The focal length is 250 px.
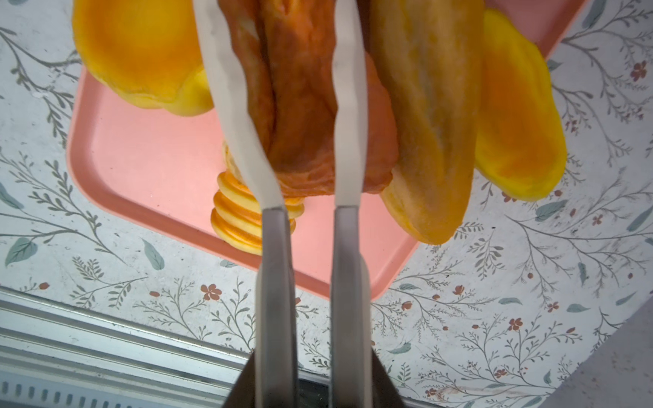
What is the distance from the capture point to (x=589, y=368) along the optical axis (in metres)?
0.364

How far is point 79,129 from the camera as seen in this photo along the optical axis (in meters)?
0.160

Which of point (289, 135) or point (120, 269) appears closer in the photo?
point (289, 135)

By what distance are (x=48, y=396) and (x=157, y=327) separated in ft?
0.448

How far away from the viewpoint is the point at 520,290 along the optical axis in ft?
0.945

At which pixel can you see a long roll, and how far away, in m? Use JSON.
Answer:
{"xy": [428, 114], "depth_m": 0.141}

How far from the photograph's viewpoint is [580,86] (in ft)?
0.713

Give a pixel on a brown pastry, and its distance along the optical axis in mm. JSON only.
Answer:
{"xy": [304, 122], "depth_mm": 94}

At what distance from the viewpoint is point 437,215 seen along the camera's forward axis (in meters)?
0.162

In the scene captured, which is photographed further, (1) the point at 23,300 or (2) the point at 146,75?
(1) the point at 23,300

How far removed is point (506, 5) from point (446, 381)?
1.210 ft

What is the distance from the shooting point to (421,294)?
26.9 cm

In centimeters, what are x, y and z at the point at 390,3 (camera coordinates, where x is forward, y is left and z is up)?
(13.3, -3.3, 9.7)

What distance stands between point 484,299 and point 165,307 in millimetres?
327

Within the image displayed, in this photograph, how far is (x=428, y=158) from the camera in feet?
0.486

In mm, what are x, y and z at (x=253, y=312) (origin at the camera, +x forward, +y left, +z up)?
(244, 72, -100)

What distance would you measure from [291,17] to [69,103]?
0.582ft

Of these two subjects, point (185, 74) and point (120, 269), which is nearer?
point (185, 74)

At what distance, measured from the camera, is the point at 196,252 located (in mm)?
214
